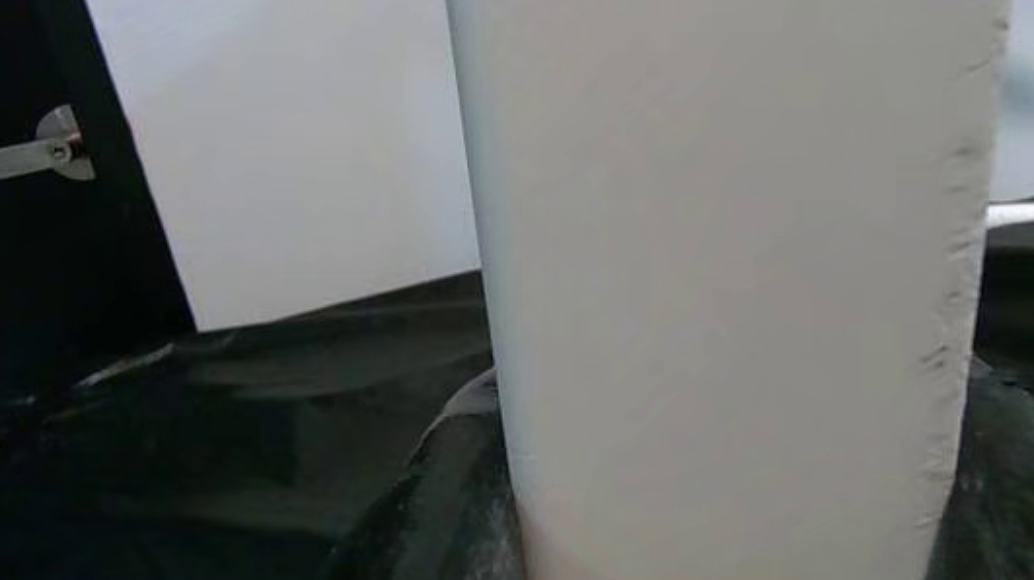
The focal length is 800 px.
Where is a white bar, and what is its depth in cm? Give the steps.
Position in the image: (729, 37)
Edges: (489, 291), (974, 291)
Apparent size = 974 - 489 = 485 px
Real size ≈ 3.8 cm
Depth = focal length × real size / apparent size = 800 × 3.8 / 485 = 6.3 cm
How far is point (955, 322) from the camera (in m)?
0.062
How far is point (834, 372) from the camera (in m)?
0.063
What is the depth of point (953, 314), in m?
0.062
